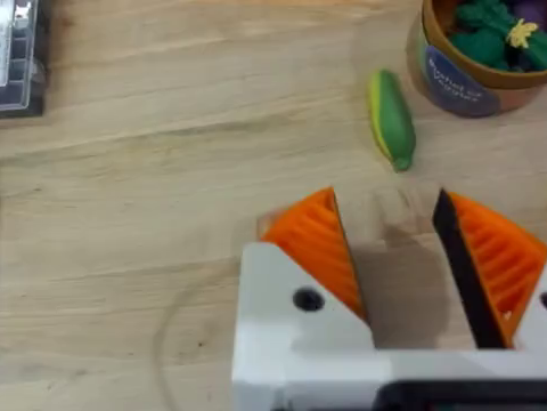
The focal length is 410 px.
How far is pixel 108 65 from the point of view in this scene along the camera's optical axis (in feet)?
0.879

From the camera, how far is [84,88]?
0.891 feet

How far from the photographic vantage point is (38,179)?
0.276m

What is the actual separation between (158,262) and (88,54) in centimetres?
13.7

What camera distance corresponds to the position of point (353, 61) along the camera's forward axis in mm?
269

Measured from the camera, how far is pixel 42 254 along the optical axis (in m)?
0.266

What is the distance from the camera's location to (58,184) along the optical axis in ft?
0.897

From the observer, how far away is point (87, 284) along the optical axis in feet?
0.858

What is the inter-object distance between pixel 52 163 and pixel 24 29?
0.268 feet

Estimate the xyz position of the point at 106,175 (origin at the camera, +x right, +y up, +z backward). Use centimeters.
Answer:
(-10.8, 1.9, -27.2)

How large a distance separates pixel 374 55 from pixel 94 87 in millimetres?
182

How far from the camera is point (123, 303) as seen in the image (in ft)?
0.848

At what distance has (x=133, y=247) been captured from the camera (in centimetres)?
26.3

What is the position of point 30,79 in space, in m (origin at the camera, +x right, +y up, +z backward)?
(-0.149, 0.077, -0.259)

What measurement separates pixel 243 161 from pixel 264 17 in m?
0.092

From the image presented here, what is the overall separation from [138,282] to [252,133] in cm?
11.8

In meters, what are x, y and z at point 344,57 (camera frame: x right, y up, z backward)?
(0.047, 0.096, -0.270)
